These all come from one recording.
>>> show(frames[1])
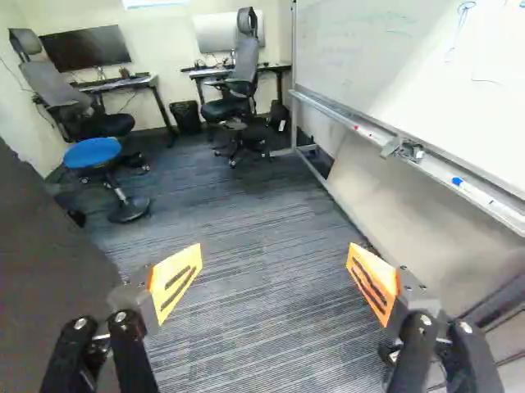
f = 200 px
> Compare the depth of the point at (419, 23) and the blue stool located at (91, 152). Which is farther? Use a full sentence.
Between the point at (419, 23) and the blue stool located at (91, 152), the object deeper in the scene is the blue stool located at (91, 152).
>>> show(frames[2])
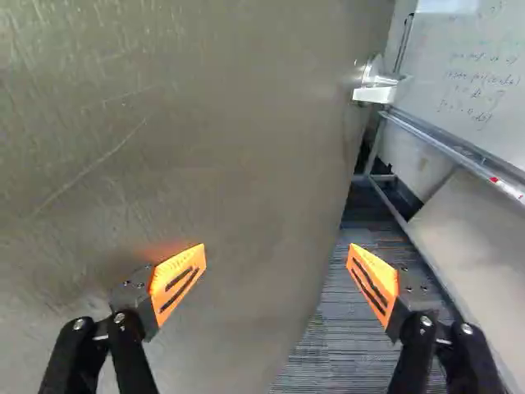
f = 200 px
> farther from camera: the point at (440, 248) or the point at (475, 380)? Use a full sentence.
Between the point at (440, 248) and the point at (475, 380), the greater distance from the camera belongs to the point at (440, 248).
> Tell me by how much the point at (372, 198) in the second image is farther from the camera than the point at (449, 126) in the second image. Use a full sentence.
The point at (372, 198) in the second image is farther from the camera than the point at (449, 126) in the second image by 0.77 meters.
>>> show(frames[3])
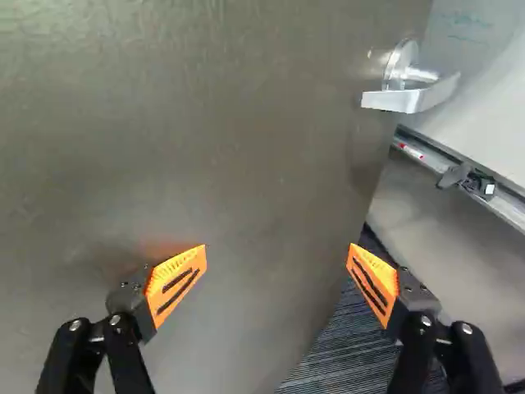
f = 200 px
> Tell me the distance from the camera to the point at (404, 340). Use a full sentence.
The camera's distance to the point at (404, 340) comes out to 0.10 meters.
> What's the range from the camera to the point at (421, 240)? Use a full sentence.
In camera coordinates, the point at (421, 240) has a depth of 0.99 meters.
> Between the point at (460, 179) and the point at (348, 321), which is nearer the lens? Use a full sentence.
Of the point at (348, 321) and the point at (460, 179), the one in front from the camera's view is the point at (460, 179).
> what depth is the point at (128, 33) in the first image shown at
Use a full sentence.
The distance from the camera to the point at (128, 33) in the first image shown is 2.16 meters.
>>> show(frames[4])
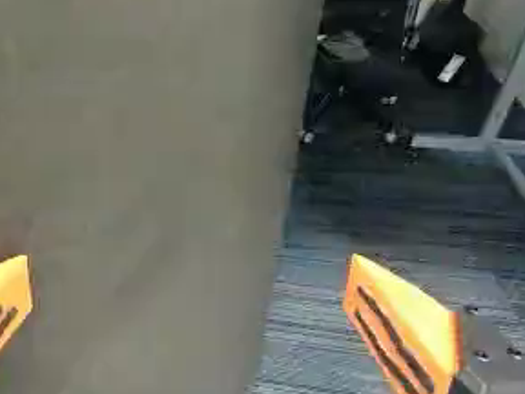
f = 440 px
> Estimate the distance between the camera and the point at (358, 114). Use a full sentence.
The point at (358, 114) lies at roughly 2.16 meters from the camera.
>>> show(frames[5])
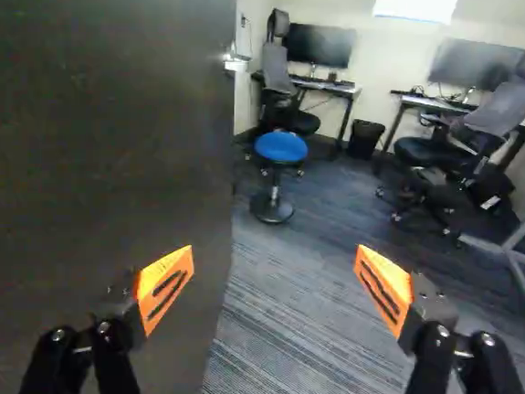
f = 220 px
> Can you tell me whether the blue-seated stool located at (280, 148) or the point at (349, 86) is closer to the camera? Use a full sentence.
Between the blue-seated stool located at (280, 148) and the point at (349, 86), the one closer to the camera is the blue-seated stool located at (280, 148).
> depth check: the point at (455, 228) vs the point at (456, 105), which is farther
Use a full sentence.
Measured from the camera, the farther of the point at (455, 228) and the point at (456, 105) is the point at (456, 105).
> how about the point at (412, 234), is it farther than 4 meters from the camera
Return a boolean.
false
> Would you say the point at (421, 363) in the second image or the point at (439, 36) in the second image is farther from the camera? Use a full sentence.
Comparing the point at (439, 36) in the second image and the point at (421, 363) in the second image, the more distant object is the point at (439, 36) in the second image.
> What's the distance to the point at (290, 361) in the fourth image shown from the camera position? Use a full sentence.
The photo places the point at (290, 361) in the fourth image shown at a depth of 1.14 meters.
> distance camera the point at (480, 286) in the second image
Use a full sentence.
The distance between the lens and the point at (480, 286) in the second image is 0.88 meters.
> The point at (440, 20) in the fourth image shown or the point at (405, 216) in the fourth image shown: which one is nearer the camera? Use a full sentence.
In the depth comparison of the point at (440, 20) in the fourth image shown and the point at (405, 216) in the fourth image shown, the closer one is the point at (405, 216) in the fourth image shown.
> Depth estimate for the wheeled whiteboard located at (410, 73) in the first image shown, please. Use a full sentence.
The scene depth at the wheeled whiteboard located at (410, 73) in the first image shown is 0.69 meters.
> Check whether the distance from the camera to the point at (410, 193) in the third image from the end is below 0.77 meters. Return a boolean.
false
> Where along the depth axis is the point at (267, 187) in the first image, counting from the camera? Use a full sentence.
The camera is separated from the point at (267, 187) in the first image by 1.75 meters.
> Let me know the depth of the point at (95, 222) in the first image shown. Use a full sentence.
The estimated depth of the point at (95, 222) in the first image shown from the camera is 1.50 meters.
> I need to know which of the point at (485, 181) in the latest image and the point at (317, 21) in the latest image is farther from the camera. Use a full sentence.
Seen from the camera, of the point at (485, 181) in the latest image and the point at (317, 21) in the latest image the further one is the point at (317, 21) in the latest image.
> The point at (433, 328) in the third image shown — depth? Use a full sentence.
The distance between the lens and the point at (433, 328) in the third image shown is 0.10 meters.
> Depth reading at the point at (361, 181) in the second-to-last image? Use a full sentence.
The point at (361, 181) in the second-to-last image appears at a camera distance of 1.76 meters.
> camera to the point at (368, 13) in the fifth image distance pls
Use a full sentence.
The scene depth at the point at (368, 13) in the fifth image is 2.18 meters.
